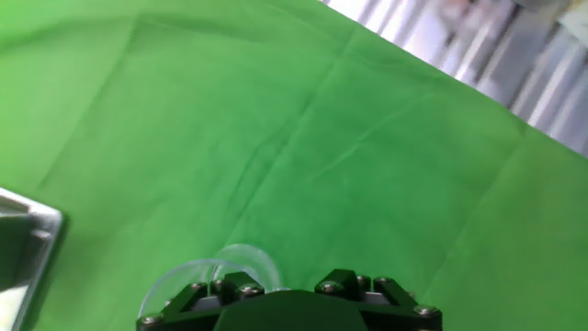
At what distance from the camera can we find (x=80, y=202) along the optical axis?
0.393m

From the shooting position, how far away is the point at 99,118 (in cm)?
39.5

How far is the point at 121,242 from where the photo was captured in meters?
0.391

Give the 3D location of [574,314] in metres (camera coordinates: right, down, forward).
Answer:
(0.254, 0.140, 0.379)

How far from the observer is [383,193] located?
0.388 m

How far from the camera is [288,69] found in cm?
39.3

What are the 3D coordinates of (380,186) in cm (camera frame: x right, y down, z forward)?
(7.9, 2.3, 38.8)

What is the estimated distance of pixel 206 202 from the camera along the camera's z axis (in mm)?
391

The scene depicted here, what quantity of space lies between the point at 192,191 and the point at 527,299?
1.064ft

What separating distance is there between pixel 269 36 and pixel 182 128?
0.120m

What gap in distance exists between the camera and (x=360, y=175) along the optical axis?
389 mm

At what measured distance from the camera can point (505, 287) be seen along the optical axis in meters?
0.381

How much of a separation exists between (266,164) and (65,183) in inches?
7.50

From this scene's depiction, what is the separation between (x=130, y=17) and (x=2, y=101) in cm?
14.6

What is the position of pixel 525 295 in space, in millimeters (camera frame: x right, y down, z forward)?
(209, 122, 381)

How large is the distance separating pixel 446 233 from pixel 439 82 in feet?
0.463

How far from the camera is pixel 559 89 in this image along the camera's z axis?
15.45 inches

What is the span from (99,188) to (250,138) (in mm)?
150
